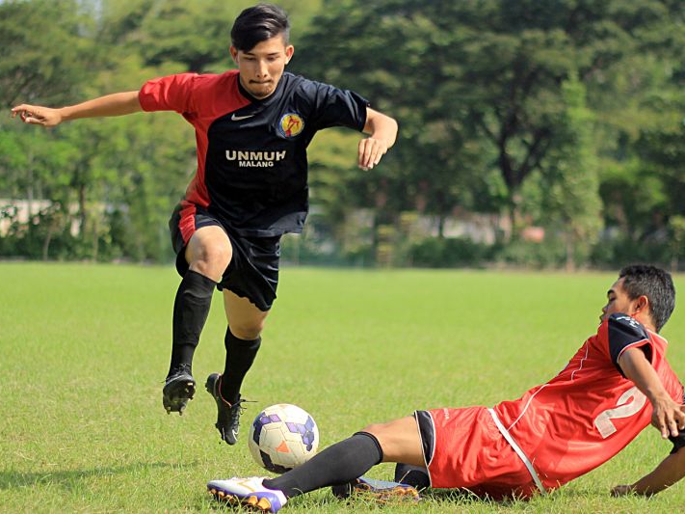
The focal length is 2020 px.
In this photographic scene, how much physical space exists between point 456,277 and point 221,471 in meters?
57.1

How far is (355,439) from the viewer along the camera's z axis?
809cm

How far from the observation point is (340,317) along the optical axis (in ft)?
100

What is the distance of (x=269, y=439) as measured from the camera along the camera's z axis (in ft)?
29.9

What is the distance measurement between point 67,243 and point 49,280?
2566 cm

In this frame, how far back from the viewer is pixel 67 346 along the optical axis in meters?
20.0

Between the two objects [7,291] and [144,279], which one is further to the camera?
[144,279]

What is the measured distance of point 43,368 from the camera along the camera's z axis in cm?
1661

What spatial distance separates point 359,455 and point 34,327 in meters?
15.7

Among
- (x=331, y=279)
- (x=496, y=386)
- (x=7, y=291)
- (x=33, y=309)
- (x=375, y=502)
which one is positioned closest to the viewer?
(x=375, y=502)

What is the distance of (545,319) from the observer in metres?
31.8

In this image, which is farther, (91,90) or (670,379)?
(91,90)

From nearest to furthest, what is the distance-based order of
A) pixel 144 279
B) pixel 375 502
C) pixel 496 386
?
pixel 375 502, pixel 496 386, pixel 144 279

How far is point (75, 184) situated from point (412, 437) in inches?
2531

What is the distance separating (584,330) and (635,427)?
20060mm

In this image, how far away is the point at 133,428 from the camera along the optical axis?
11.9 m

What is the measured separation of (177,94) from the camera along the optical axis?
33.5ft

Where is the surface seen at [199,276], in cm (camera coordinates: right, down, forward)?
(-65, 9, 928)

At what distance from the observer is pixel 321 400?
14.8 meters

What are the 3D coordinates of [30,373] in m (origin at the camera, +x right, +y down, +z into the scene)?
(-2.47, 0.92, 15.99)

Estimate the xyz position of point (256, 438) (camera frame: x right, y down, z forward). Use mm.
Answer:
(-390, 824, 9198)

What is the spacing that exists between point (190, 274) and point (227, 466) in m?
1.19

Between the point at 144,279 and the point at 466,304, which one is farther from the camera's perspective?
the point at 144,279
